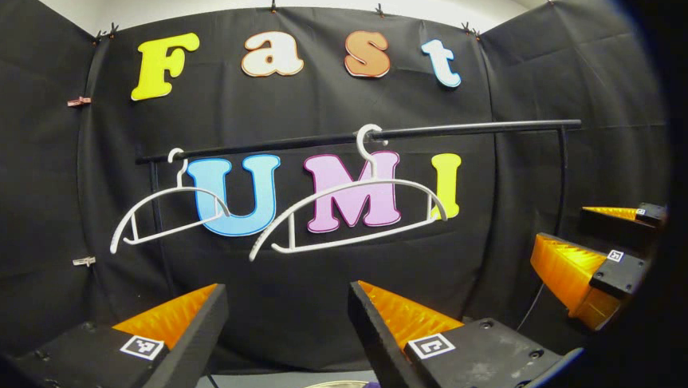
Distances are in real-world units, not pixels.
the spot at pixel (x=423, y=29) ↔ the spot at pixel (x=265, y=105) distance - 84 cm.
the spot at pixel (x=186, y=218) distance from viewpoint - 74 cm.
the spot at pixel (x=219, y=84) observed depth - 76 cm.
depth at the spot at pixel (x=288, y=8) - 80 cm.
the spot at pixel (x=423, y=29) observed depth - 90 cm.
